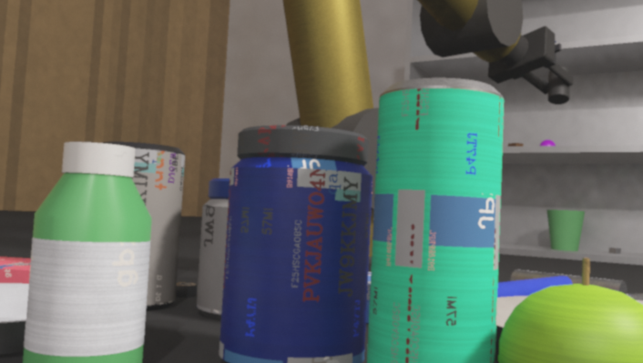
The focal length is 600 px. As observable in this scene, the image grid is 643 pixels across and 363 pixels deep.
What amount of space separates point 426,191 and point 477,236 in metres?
0.027

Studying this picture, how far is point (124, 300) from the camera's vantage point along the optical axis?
0.837ft

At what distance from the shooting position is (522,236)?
1.726m

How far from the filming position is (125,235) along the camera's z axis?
10.05 inches

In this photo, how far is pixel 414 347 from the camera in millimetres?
233

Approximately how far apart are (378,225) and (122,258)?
108mm

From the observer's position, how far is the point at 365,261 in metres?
0.294

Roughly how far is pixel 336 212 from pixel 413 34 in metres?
1.465

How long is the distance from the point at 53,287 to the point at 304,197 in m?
0.111

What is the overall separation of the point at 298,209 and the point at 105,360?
10.2 cm

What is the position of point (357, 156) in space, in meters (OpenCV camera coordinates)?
(0.017, -0.012, 0.290)

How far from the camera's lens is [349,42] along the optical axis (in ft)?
1.992

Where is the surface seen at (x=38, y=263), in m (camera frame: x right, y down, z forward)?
(-0.117, 0.034, 0.250)

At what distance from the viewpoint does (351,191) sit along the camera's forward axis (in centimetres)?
28.2

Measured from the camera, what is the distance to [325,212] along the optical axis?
274mm

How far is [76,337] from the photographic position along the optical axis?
24.5 centimetres

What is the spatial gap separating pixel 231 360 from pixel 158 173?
0.657 ft

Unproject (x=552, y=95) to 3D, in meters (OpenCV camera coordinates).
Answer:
(0.391, -0.146, 1.017)
